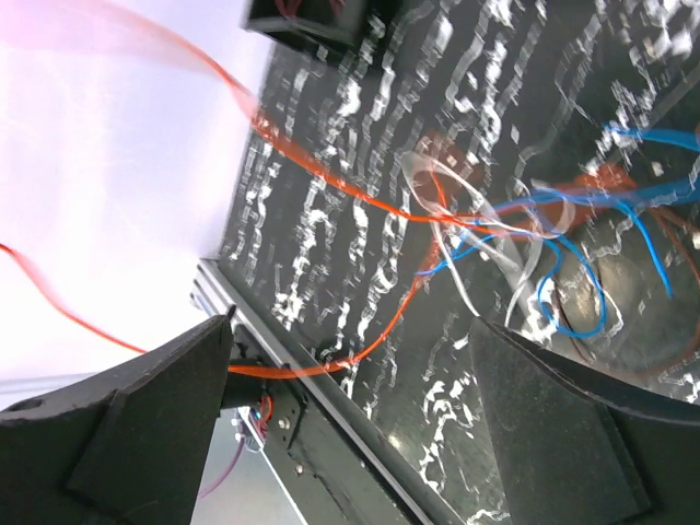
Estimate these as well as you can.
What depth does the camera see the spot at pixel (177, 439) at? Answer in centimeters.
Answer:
~10.2 centimeters.
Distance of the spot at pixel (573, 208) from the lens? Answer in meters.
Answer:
~0.290 meters.
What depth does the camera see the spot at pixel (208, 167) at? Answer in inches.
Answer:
~28.7 inches.
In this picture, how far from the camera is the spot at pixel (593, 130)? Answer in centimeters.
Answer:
~28.4 centimeters.
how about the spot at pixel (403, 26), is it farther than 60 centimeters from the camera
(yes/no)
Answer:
No.
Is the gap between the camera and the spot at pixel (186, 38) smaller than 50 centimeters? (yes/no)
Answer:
No.
